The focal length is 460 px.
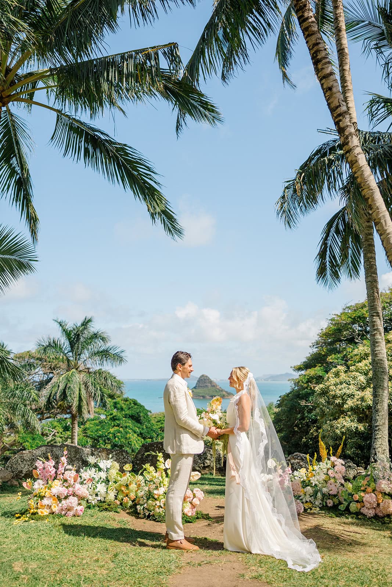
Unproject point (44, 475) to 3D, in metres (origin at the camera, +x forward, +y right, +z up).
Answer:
(7.17, -2.37, -2.85)

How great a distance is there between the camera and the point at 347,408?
11578 millimetres

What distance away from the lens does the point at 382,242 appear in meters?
5.91

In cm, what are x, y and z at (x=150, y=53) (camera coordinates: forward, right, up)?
(698, -70, 367)

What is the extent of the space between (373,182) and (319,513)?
5.16m

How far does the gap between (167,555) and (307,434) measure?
13.2m

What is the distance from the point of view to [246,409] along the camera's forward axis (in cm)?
551

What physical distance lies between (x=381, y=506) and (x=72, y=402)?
15222 millimetres

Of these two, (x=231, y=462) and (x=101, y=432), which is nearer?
(x=231, y=462)

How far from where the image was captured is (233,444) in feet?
18.4

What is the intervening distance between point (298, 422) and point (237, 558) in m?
13.2

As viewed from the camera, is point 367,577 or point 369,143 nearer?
point 367,577

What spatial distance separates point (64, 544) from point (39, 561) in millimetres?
679

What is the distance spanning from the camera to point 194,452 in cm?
537

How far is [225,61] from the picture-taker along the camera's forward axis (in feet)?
25.0

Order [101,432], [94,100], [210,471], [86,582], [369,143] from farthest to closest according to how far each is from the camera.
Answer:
[101,432], [210,471], [369,143], [94,100], [86,582]

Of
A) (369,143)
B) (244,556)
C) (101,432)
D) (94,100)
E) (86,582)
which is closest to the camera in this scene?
(86,582)

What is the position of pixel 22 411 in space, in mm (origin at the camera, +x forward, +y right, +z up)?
(17016, -6444, -4367)

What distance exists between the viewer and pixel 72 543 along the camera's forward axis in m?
5.46

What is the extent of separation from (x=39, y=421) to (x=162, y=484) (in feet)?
56.0

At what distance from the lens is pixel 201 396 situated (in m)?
60.8

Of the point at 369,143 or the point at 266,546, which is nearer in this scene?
the point at 266,546

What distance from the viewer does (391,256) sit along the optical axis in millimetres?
5770
